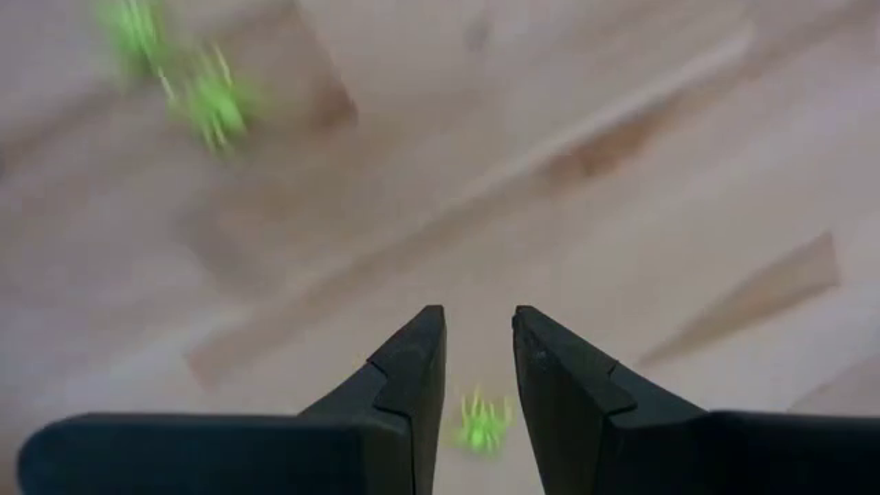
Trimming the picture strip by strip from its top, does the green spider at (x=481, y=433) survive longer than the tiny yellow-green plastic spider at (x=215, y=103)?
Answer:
yes
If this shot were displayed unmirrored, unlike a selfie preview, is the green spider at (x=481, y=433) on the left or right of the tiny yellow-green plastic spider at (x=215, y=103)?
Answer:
right
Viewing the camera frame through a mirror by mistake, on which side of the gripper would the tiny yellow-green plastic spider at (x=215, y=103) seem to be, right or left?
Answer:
right
